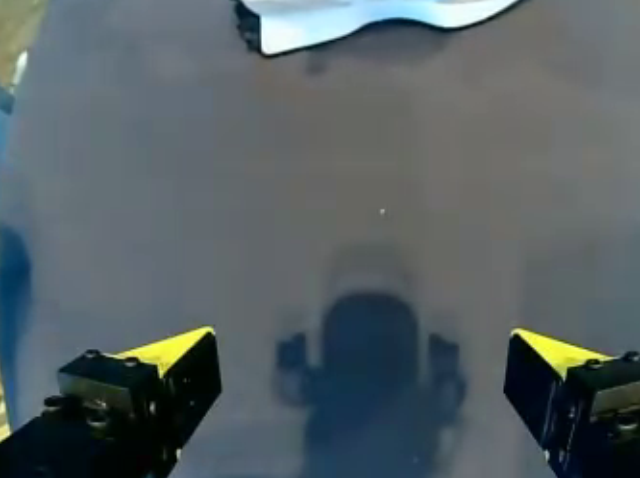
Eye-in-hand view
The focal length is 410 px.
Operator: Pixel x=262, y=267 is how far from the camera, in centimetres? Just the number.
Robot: 29.3
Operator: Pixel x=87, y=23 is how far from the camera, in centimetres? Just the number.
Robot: 34.4
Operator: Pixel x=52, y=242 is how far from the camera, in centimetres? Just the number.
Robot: 32.0
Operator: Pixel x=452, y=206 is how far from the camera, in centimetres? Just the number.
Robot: 27.9
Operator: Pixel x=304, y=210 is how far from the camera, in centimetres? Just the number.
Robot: 29.3
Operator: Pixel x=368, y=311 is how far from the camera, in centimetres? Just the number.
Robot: 28.0
